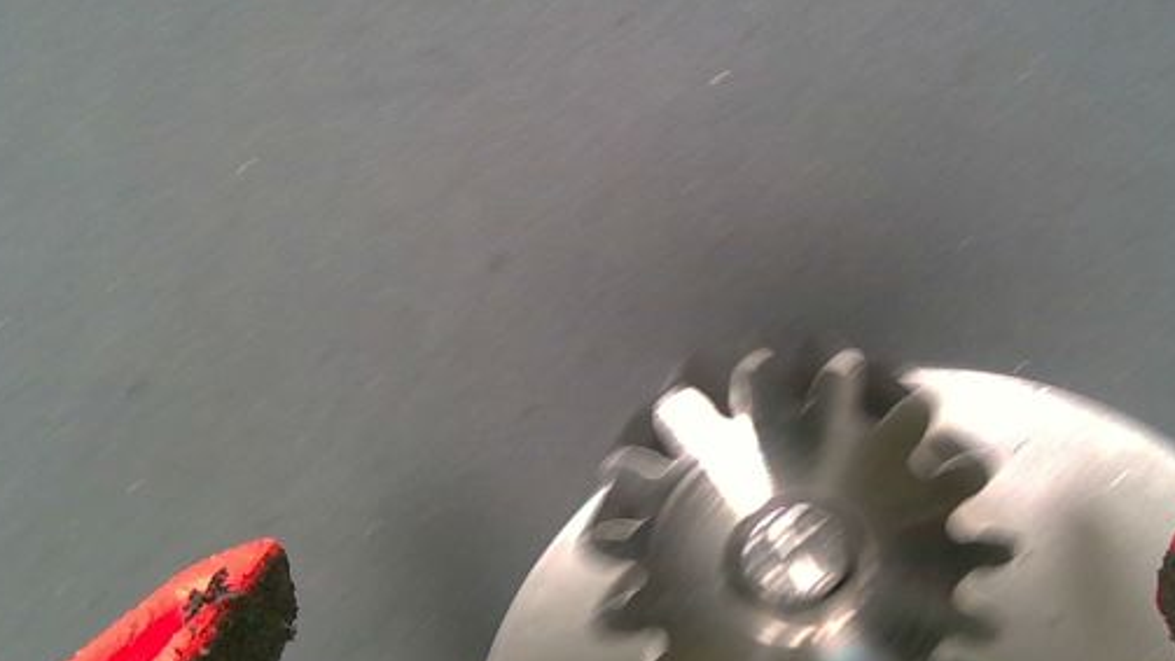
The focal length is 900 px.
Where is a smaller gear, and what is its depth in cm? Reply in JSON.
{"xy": [776, 524], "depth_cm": 10.3}
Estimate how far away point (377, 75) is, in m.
0.137
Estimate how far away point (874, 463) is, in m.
0.101
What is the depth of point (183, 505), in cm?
14.8
